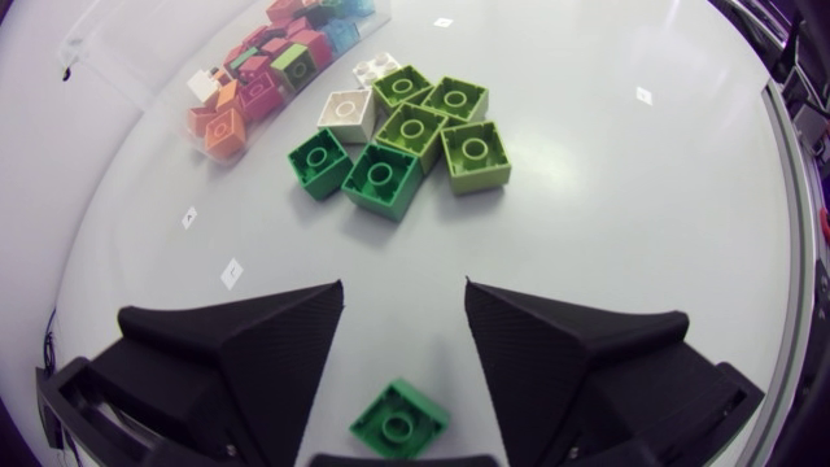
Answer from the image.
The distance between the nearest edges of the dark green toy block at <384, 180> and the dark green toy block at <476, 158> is 1.4 centimetres.
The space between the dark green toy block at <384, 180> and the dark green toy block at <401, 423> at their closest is 7.9 centimetres.
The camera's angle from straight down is 22°.
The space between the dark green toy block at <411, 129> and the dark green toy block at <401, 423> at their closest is 10.6 centimetres.
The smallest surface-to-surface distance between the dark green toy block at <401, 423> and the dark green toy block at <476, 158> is 9.5 centimetres.
